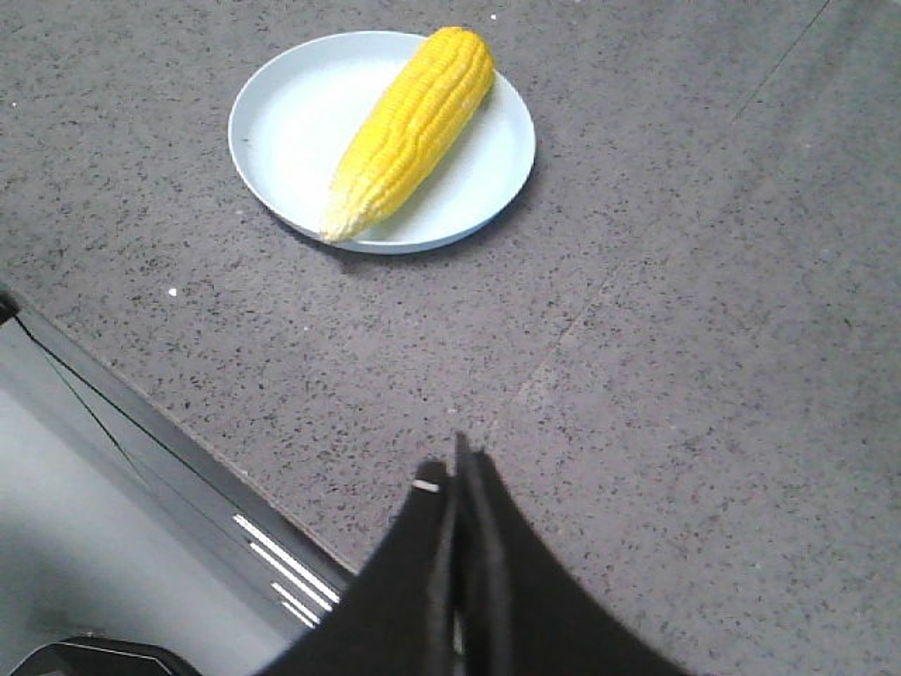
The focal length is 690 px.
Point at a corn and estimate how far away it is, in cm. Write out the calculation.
Location: (427, 106)
Edge pixels: (371, 115), (436, 164)
Size in the image = √((436 - 371)² + (164 - 115)²) = 81 px
Actual size ≈ 4.6 cm
Depth = focal length × actual size / size in the image = 690 × 4.6 / 81 = 39.2 cm
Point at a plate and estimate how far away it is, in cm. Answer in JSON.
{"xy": [296, 119], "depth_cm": 44.7}
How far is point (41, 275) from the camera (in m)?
0.366
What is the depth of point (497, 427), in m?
0.343
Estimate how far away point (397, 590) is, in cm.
7.6
